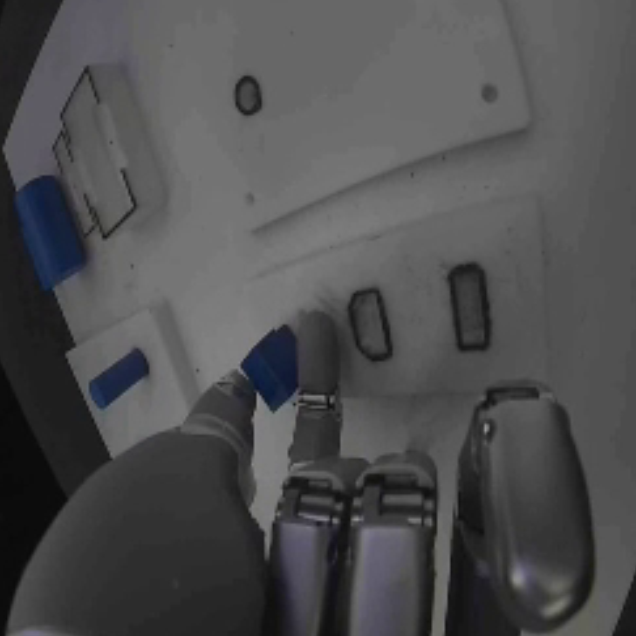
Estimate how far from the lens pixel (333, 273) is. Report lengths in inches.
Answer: 5.5 inches
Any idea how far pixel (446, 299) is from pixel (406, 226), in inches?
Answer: 0.9 inches
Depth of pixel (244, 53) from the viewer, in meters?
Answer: 0.127 meters
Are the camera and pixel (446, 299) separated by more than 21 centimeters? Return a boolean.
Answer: False
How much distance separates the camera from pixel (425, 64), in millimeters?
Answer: 103 millimeters
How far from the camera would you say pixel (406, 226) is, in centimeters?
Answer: 12.5 centimeters
